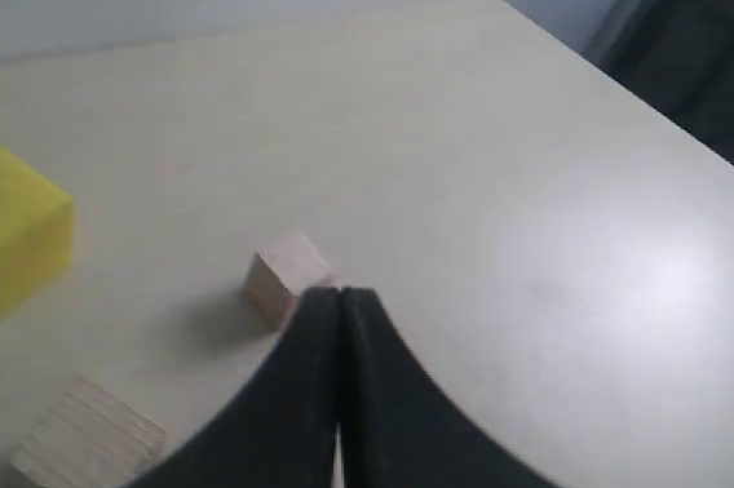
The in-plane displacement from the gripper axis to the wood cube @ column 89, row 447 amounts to 113mm to the left and 146mm down.
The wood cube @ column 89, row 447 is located 222mm from the end effector's fingertips.
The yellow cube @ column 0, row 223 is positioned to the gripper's left.
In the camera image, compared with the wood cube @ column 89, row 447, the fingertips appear higher.
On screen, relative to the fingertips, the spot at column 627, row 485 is lower.
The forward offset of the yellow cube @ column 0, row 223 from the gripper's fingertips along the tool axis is 208mm.
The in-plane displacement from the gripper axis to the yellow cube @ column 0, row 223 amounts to 181mm to the left and 76mm down.
